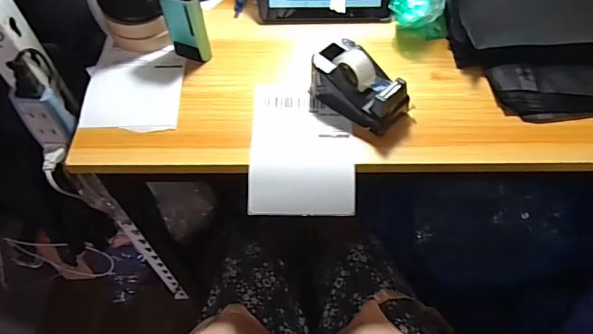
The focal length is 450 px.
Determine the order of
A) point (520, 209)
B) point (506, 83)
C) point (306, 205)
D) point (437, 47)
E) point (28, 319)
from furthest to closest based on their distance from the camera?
point (28, 319) → point (520, 209) → point (437, 47) → point (506, 83) → point (306, 205)

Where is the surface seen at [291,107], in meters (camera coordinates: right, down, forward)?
(-0.005, -0.062, 0.466)

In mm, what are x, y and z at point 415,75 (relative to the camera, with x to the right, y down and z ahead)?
(130, -100, 487)

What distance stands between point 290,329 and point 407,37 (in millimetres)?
370

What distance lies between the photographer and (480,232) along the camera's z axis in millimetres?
887

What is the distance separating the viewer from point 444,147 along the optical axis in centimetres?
43.6

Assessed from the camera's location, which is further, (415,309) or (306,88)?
(415,309)

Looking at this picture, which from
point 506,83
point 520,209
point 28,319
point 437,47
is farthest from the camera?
point 28,319

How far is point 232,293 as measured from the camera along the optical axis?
545 mm

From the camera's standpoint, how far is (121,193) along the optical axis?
20.08 inches

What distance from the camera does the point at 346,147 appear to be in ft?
1.434

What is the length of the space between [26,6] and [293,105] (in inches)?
17.77

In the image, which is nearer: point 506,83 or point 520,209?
point 506,83

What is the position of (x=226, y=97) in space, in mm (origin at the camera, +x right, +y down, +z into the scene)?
(-75, -75, 481)

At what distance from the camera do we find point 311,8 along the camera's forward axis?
0.528 meters

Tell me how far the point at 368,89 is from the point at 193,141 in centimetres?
18.3

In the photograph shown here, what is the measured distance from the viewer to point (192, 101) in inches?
18.62

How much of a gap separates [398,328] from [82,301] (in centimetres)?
81.1

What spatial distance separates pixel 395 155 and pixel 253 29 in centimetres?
24.0

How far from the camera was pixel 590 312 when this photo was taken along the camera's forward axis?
0.565 meters

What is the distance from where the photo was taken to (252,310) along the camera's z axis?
0.523m

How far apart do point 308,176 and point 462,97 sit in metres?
0.191

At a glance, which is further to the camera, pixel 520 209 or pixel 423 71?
pixel 520 209
